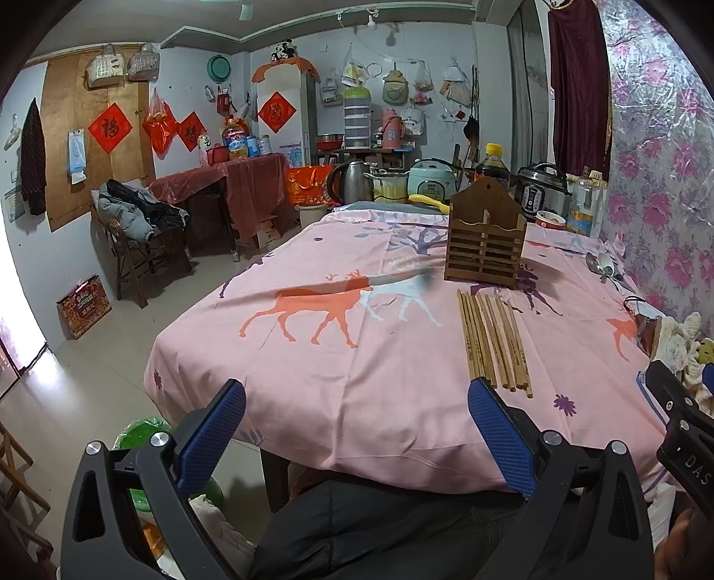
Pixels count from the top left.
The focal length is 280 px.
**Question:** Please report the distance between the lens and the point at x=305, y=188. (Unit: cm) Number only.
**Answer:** 214.1

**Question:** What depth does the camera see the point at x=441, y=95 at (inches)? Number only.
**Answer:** 77.0

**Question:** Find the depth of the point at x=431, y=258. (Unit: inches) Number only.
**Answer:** 22.7

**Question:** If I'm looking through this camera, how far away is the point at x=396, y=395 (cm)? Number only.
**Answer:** 28.1

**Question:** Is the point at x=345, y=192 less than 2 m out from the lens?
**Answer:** yes

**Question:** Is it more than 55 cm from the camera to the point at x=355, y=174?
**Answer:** yes

